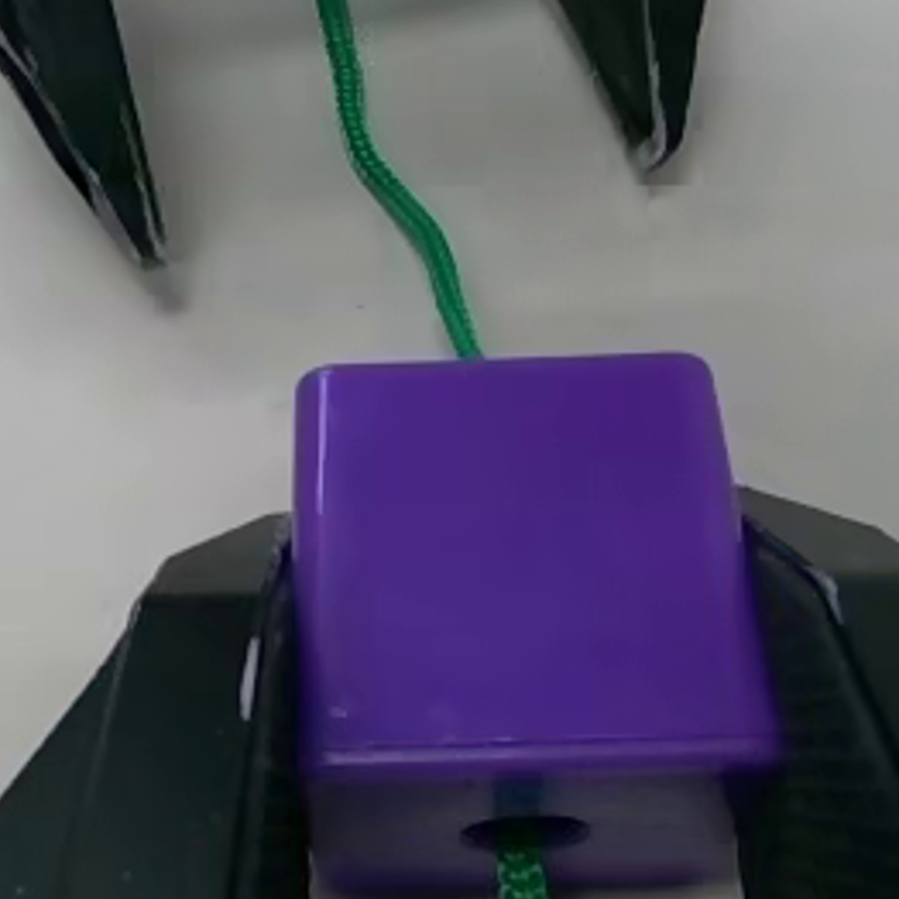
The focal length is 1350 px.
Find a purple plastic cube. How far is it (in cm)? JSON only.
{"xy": [536, 581], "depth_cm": 8.3}
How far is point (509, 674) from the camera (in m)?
0.080
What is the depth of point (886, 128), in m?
0.142
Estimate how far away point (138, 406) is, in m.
0.126
